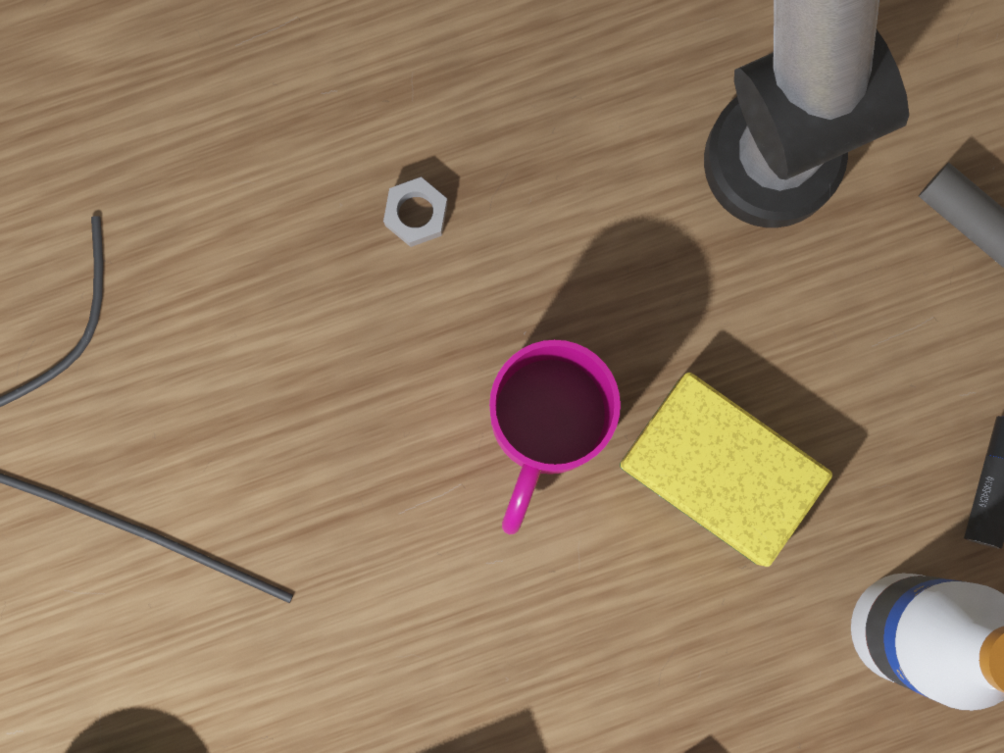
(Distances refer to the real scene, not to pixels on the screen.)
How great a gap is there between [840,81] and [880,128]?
0.174 feet

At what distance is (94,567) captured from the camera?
1016 mm

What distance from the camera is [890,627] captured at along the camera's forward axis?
91.4 cm

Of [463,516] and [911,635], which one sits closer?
[911,635]

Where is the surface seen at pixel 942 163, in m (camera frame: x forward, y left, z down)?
(1.032, -0.247, -0.119)

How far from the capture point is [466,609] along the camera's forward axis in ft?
3.33

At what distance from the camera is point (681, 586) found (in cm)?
101.5

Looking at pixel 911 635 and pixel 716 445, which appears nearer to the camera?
pixel 911 635

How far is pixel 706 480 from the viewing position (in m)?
0.98

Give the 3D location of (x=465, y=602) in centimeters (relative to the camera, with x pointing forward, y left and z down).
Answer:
(101.5, 2.0, 12.4)

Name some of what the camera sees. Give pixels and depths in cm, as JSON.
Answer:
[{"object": "sponge", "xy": [726, 470], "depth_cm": 98.3}]

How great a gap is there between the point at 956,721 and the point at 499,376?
0.32 meters

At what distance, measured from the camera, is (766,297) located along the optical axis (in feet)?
3.37

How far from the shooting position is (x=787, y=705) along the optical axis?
1011 mm

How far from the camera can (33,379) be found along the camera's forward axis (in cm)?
101.9

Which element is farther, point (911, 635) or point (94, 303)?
point (94, 303)

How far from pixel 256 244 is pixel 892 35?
37.6 cm

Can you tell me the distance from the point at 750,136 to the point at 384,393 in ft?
0.81
